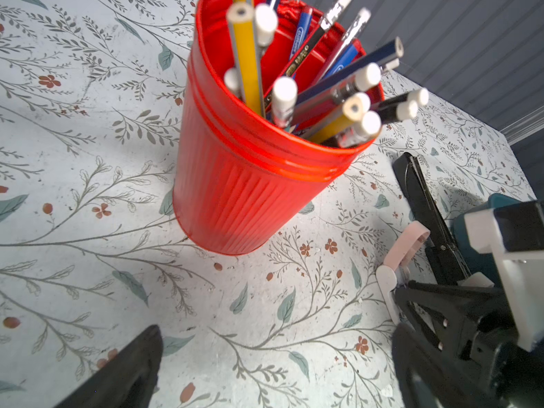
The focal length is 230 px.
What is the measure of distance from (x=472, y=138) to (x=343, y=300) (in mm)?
582

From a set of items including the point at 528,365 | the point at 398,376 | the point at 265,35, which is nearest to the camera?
the point at 265,35

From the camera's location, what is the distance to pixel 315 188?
11.9 centimetres

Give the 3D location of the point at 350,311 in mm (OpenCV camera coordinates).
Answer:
(83, 105, 243)

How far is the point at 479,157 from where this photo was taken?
534 millimetres

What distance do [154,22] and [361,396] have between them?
448 millimetres

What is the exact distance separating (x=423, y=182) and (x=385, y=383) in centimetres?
25.4

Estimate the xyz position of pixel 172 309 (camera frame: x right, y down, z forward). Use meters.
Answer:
(-0.077, 0.077, 0.182)

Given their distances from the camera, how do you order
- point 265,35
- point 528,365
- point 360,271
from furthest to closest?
point 360,271 > point 528,365 > point 265,35

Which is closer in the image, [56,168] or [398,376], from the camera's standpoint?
[398,376]

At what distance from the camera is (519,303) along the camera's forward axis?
0.509 feet

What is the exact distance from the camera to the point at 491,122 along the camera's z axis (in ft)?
2.272

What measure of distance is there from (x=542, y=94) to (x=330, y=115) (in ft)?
2.988

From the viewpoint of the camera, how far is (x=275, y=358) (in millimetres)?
197

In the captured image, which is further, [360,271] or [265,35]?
[360,271]

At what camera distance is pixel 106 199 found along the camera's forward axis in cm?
19.4

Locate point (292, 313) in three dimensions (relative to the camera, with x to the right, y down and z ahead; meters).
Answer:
(0.020, 0.096, 0.218)

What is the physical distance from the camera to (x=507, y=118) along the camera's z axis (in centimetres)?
67.7

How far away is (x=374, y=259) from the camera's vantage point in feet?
0.931

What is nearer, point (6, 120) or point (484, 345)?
point (484, 345)

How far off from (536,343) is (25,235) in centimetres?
35.7

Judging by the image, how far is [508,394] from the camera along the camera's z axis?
15.9 centimetres

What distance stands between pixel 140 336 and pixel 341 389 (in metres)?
0.199
